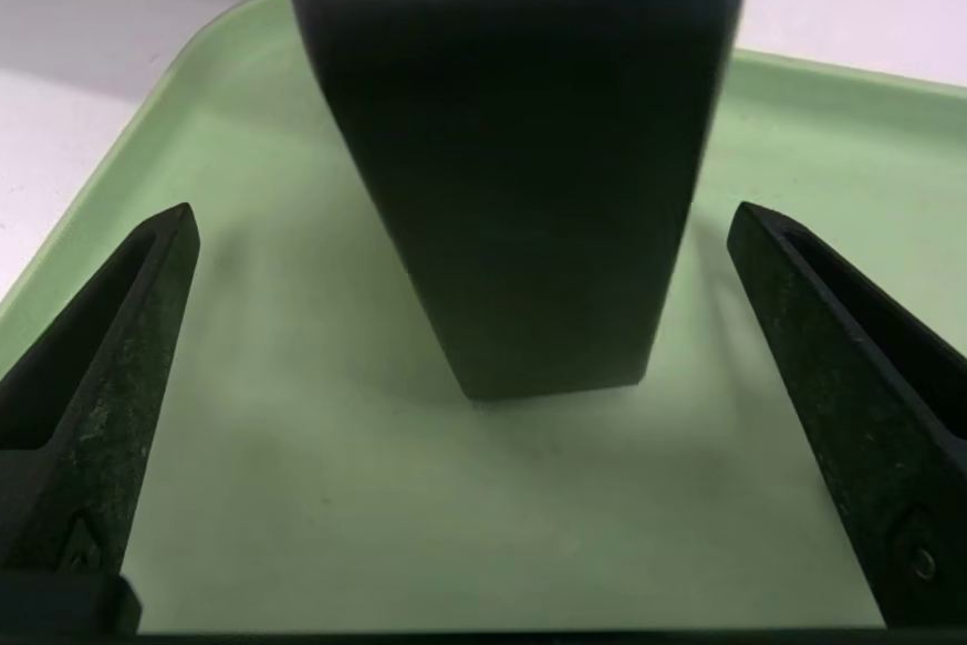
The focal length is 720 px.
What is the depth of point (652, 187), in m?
0.073
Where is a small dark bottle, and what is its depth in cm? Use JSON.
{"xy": [513, 126], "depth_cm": 6.4}
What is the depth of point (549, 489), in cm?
13.0
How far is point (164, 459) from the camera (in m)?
0.146
